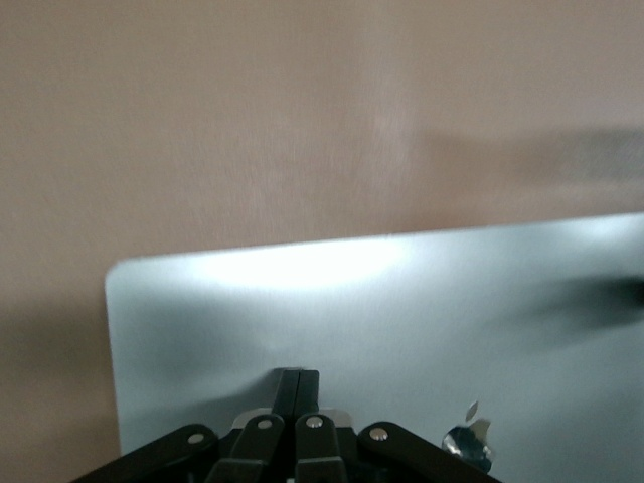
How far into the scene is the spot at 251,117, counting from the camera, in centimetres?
The spot at 251,117 sits about 17.6 cm away.
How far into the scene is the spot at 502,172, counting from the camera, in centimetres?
The spot at 502,172 sits about 21.2 cm away.
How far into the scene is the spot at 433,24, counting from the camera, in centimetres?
The spot at 433,24 sits about 20.2 cm away.
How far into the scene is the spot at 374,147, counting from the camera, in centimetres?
The spot at 374,147 sits about 19.2 cm away.
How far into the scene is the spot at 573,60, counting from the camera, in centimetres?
The spot at 573,60 sits about 22.7 cm away.
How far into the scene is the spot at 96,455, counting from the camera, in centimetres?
The spot at 96,455 sits about 15.7 cm away.
